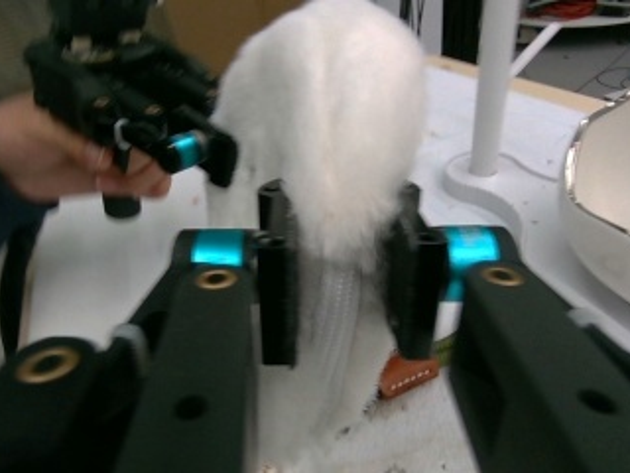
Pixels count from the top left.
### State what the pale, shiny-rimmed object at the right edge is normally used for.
It looks like a bowl, which is normally used for holding or serving food.

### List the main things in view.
There are two black grippers, a person's hand, a fluffy white item, a white stand, a pale bowl-like object and a small orange-brown object on a white surface.

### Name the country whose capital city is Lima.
Peru

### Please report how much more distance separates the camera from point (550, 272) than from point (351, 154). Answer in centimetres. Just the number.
14

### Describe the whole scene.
A black robotic gripper with shiny blue bands holds a fluffy white item above a white work surface. On the left, a person's hand holds another black gripper. A white stand and part of a pale bowl with a shiny rim are on the right.

